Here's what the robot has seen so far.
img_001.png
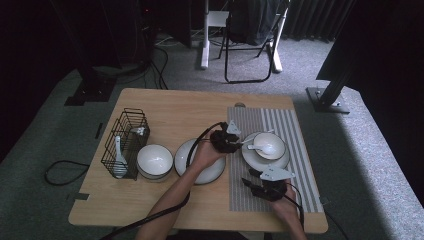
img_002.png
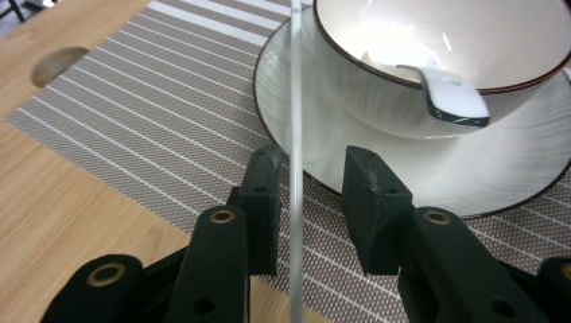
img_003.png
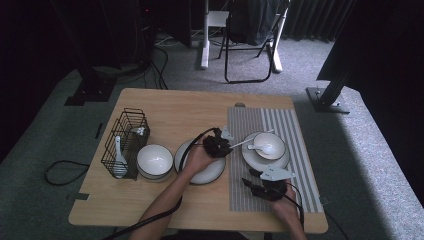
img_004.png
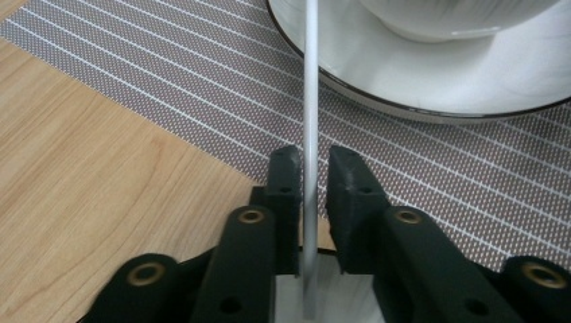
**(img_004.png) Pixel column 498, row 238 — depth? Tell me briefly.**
Its depth is about 12.6 centimetres.

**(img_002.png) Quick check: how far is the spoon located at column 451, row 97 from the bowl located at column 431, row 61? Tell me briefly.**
~10.4 centimetres

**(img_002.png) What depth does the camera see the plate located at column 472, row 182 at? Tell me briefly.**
15.7 centimetres from the camera.

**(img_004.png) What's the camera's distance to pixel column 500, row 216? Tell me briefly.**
13.0 centimetres from the camera.

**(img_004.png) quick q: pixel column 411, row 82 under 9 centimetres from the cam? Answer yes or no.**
No

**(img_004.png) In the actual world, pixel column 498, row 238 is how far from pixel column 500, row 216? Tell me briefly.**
It's about 1.1 centimetres.

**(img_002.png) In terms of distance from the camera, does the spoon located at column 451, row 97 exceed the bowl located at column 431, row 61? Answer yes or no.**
No

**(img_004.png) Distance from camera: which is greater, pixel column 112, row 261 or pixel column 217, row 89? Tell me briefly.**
Pixel column 217, row 89 is deeper.

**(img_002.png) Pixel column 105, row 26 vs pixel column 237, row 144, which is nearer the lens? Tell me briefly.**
Pixel column 237, row 144 is closest.

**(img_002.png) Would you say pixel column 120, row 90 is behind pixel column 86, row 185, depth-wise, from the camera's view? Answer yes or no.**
Yes

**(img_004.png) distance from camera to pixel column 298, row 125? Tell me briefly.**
I'd say 15.4 centimetres.

